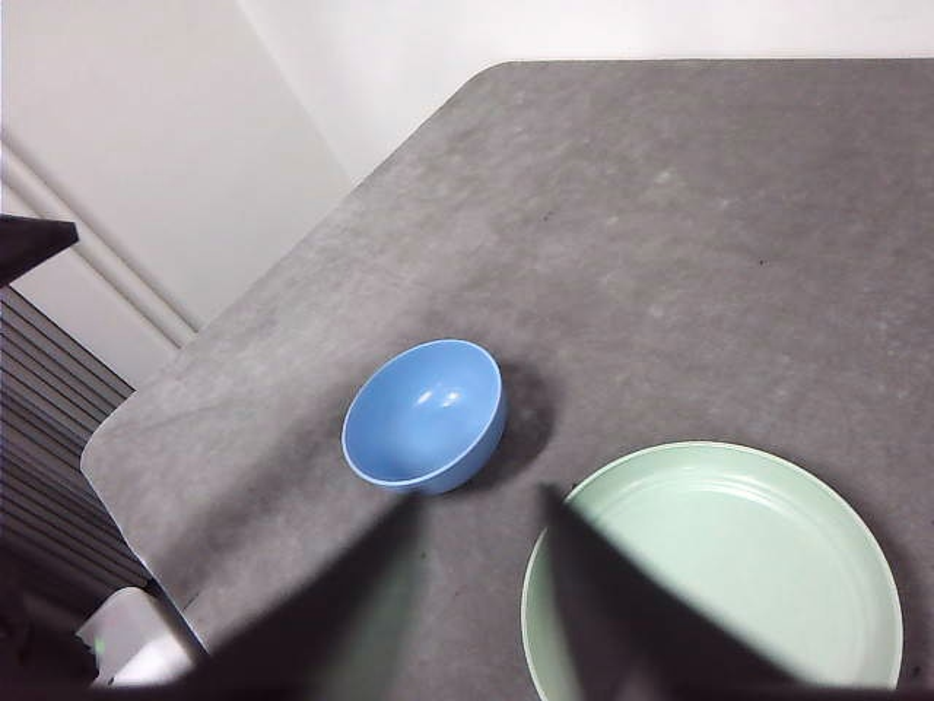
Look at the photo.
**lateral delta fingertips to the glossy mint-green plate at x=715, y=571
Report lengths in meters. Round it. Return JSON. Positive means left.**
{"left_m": -0.14}

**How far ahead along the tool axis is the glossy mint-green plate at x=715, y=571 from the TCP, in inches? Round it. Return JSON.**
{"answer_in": 8}

